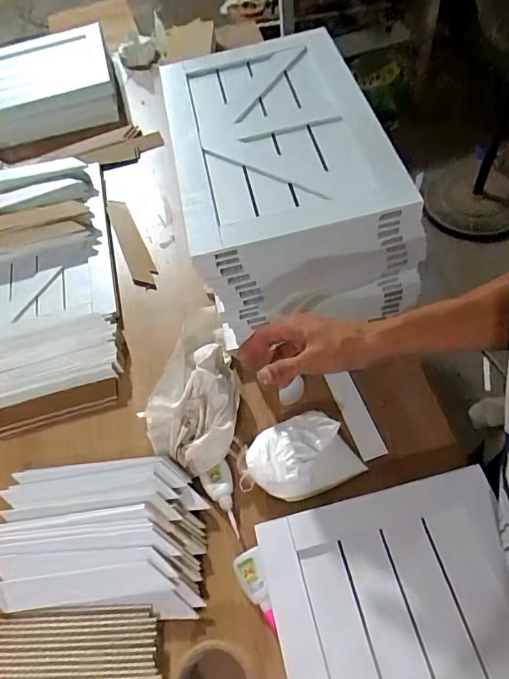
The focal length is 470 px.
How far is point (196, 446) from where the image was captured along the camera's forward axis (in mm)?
649

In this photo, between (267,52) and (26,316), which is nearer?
(267,52)

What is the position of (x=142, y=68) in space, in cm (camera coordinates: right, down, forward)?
(-31.1, -75.4, 132.2)

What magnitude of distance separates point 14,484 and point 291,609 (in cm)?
40.2

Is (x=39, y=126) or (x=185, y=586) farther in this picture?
(x=39, y=126)

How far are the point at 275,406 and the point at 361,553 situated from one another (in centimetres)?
23.8

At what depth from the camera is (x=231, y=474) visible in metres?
0.646

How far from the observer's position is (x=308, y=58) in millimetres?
751

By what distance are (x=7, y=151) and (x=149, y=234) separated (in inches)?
18.25

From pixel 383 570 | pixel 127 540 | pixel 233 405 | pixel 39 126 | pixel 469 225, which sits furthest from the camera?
pixel 469 225

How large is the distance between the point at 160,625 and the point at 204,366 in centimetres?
32.0

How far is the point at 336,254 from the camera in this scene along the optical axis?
593mm

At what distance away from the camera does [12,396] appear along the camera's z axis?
28.89 inches

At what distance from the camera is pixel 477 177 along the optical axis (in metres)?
2.059

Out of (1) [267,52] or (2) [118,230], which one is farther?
(2) [118,230]

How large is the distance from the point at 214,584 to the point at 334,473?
0.665 feet

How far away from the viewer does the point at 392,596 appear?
1.655 feet

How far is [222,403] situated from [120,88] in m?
0.960

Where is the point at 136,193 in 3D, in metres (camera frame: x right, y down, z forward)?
(-0.251, -0.310, 1.012)

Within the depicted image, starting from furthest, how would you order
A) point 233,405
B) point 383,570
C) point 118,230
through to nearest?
point 118,230 → point 233,405 → point 383,570

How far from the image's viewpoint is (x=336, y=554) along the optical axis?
0.534 m

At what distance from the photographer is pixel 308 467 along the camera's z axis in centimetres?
60.3

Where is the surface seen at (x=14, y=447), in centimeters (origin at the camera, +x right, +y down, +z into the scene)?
(-36.0, 16.3, 71.5)
